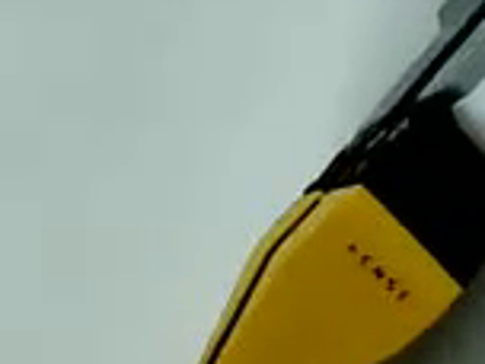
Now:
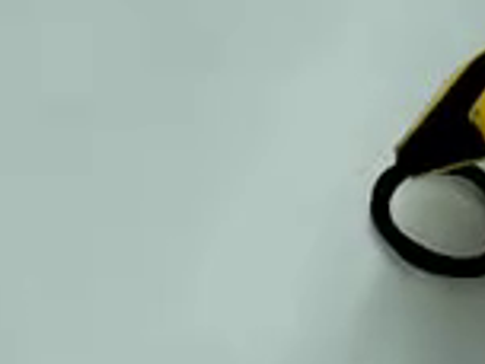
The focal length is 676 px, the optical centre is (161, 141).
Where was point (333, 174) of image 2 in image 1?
[304, 162]
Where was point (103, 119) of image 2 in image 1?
[71, 135]
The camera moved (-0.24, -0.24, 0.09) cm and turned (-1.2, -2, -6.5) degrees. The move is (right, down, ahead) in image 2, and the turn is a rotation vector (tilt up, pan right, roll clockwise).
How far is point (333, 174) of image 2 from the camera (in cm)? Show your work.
Same point in image 1: (304, 162)
Lens distortion: small
Corrected for the turn = (304, 162) rotated by (1.2, 2, 6.5) degrees = (326, 165)
Shift in y = 165 − 174 = -9 px, too small to triangulate
Depth ≈ 20.5 cm
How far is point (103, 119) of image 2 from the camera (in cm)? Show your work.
Same point in image 1: (71, 135)
Lens distortion: small
Corrected for the turn = (71, 135) rotated by (1.2, 2, 6.5) degrees = (97, 112)
Shift in y = 112 − 119 = -7 px, too small to triangulate
Depth ≈ 22.4 cm
